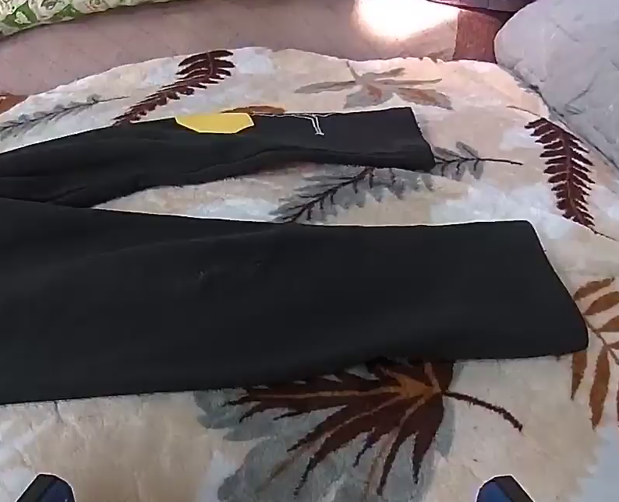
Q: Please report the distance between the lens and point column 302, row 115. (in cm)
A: 41.7 cm.
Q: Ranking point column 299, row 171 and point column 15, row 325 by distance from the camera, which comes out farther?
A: Point column 299, row 171.
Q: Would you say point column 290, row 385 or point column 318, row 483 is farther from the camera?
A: Point column 290, row 385.
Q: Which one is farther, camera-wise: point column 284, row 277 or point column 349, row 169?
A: Point column 349, row 169.
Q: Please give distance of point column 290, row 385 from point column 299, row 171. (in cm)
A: 18.8 cm.
